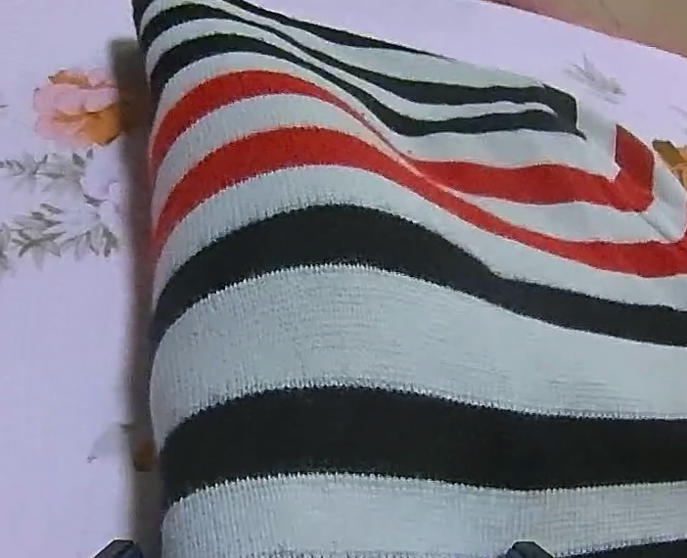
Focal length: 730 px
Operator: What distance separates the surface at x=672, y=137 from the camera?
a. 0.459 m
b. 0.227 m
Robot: a
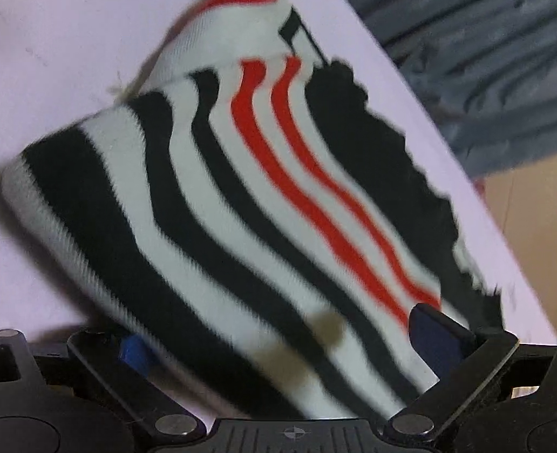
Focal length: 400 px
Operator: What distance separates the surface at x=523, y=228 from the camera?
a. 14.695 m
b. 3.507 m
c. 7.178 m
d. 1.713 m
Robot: d
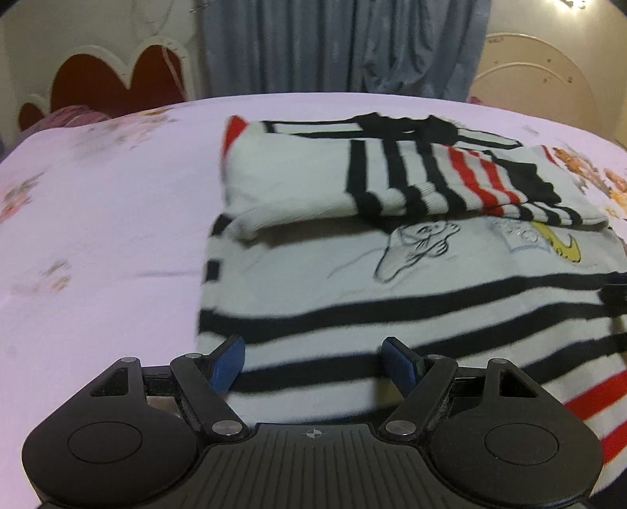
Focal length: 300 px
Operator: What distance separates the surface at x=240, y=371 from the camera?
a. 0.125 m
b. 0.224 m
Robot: a
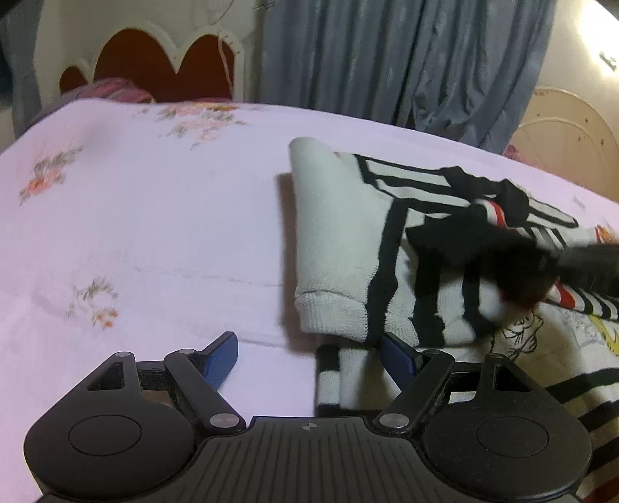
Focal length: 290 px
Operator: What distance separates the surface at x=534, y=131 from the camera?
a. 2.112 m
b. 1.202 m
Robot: b
